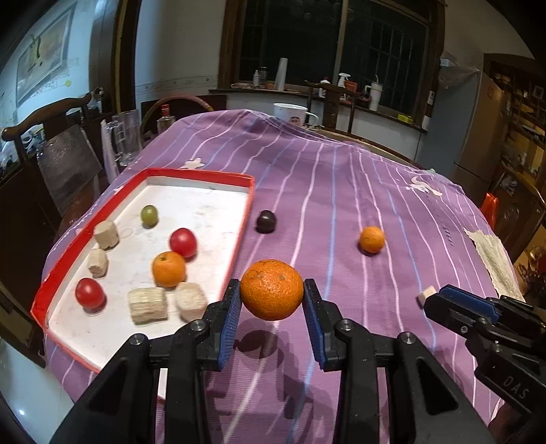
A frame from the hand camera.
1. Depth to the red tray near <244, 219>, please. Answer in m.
It's roughly 0.230 m from the lens.
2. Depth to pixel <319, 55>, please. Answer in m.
It's roughly 1.223 m from the lens.
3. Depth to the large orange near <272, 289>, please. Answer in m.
It's roughly 0.102 m from the lens.
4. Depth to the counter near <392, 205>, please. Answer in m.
It's roughly 0.355 m from the lens.
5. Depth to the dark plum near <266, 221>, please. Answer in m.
It's roughly 0.251 m from the lens.
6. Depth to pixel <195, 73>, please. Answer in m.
It's roughly 1.252 m from the lens.
